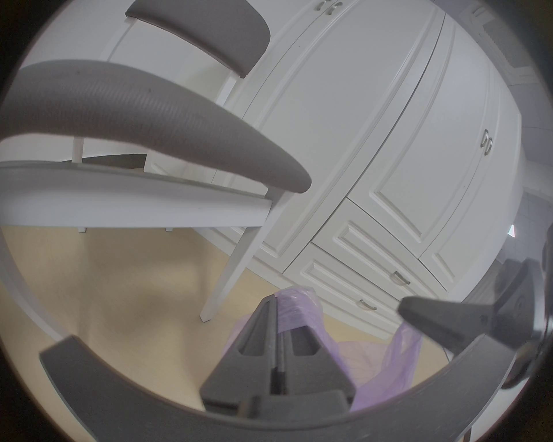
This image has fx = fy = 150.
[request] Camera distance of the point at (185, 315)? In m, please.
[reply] 0.320m
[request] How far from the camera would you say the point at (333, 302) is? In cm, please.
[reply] 56.4cm
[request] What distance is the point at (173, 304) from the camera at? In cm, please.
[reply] 32.4cm
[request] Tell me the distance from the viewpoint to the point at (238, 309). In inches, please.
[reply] 16.8in
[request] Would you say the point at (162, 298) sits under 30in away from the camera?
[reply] yes
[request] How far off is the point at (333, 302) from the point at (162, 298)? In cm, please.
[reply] 61.9cm
